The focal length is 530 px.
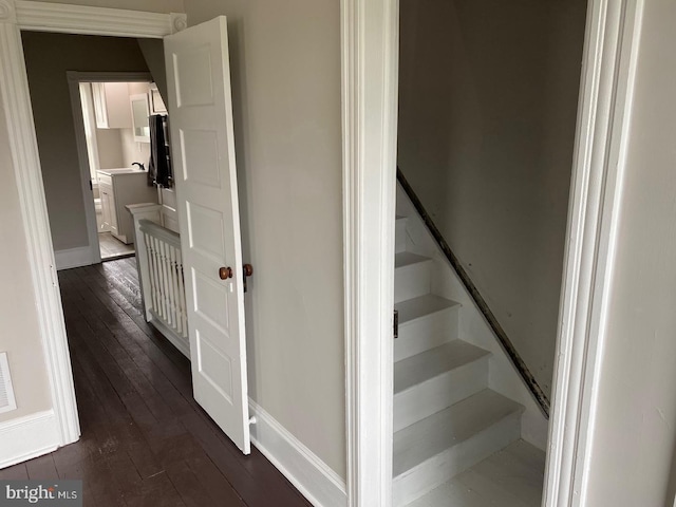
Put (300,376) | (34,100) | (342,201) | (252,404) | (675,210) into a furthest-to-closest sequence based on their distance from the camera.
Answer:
1. (34,100)
2. (252,404)
3. (300,376)
4. (342,201)
5. (675,210)

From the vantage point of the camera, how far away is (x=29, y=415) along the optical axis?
2.64 meters

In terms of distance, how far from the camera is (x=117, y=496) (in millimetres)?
2348

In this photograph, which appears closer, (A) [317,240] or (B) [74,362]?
(A) [317,240]

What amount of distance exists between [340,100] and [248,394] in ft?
5.42

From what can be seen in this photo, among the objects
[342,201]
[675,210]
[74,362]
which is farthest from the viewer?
[74,362]

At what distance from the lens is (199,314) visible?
286 cm

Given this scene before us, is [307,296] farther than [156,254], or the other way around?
[156,254]

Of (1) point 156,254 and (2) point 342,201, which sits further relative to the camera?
(1) point 156,254

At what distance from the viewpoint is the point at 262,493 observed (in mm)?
2355

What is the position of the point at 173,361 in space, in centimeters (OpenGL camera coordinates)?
(-113, -75, -364)

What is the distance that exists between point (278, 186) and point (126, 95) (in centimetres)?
658

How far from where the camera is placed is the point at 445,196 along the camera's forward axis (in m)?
2.90

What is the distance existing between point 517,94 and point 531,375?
1.37 m

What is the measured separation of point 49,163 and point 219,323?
165 inches

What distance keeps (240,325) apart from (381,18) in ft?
4.65

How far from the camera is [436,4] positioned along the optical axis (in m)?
2.74

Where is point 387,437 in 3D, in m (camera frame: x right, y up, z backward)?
(0.19, -0.69, -1.99)

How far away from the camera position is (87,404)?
10.2ft

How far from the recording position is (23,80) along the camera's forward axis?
2.32m

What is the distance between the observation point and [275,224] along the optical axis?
7.32 feet

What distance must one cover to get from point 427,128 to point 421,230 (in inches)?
22.4

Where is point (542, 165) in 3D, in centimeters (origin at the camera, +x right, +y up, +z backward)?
(94, 40, -242)
